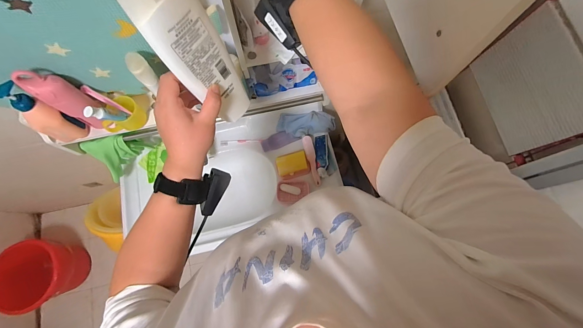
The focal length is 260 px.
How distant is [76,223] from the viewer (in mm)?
1702

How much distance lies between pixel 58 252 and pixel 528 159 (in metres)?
2.006

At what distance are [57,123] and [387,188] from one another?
0.766 meters

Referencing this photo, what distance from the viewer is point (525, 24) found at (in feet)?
1.560

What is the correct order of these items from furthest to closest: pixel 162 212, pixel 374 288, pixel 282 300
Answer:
pixel 162 212 → pixel 282 300 → pixel 374 288

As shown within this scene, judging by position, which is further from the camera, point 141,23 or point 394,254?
point 141,23

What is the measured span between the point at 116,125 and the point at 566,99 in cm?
97.1

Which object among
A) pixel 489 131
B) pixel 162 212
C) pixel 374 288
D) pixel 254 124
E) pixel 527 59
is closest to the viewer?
pixel 374 288

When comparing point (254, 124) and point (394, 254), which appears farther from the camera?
point (254, 124)

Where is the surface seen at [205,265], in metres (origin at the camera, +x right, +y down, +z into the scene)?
(-0.106, 0.126, 0.320)

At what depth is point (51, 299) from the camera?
1.412m

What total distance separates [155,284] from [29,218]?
76.17 inches

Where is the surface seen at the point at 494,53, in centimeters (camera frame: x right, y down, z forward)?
(42.4, -23.2, 54.2)

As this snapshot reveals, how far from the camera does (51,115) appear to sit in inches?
23.76

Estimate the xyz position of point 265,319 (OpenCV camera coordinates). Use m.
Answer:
(-0.022, 0.131, 0.217)

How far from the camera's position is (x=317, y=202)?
1.035ft

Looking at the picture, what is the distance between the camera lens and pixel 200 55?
30.9cm

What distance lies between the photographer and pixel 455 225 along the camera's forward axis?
19.4 centimetres

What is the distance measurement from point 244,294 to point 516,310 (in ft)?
0.667

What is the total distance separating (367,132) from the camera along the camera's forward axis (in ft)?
0.901

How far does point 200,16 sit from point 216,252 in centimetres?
28.0

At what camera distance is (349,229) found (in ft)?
0.818

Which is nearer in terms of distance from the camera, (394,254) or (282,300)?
(394,254)
